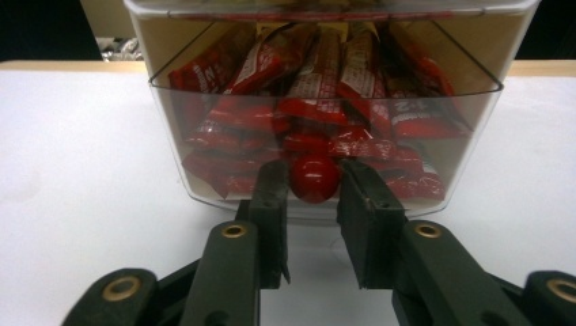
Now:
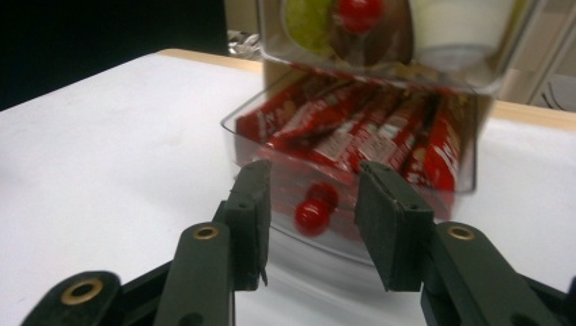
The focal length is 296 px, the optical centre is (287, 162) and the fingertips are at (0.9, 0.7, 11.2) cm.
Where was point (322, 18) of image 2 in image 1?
out of view
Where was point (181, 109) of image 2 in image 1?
[34, 140]
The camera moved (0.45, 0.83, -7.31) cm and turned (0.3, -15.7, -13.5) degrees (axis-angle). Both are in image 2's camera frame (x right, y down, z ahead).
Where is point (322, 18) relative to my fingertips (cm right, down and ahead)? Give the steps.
In image 1: out of view, so can't triangulate
Depth by eye ≈ 14.0 cm
Right of the camera = (x − centre x) × depth / focal length = (322 − 287) × 14.0 / 296 = 1.7 cm
Down from the camera = (y − centre y) × depth / focal length = (18 − 162) × 14.0 / 296 = -6.8 cm
Offset = (right, down, depth) − fingertips = (1.7, -6.8, 14.0) − (0.9, 0.7, 11.2) = (0.8, -7.5, 2.8) cm
Would closing now pinch that exact spot? no
